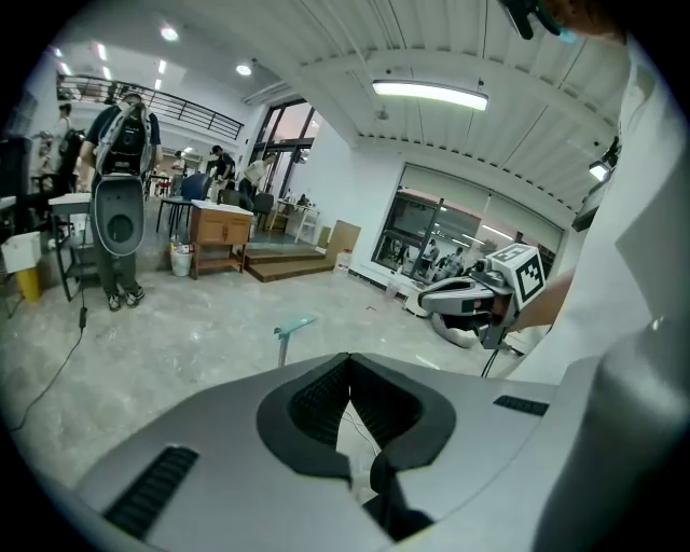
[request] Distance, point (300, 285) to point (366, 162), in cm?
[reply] The distance is about 300.7 cm.
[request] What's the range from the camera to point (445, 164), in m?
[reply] It's roughly 2.614 m from the lens.
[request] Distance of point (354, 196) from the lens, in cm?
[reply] The camera is 345.5 cm from point (354, 196).
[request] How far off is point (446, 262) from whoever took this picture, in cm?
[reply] I'd estimate 296.0 cm.
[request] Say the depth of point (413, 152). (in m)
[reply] Its depth is about 2.832 m.
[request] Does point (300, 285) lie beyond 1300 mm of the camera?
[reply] yes
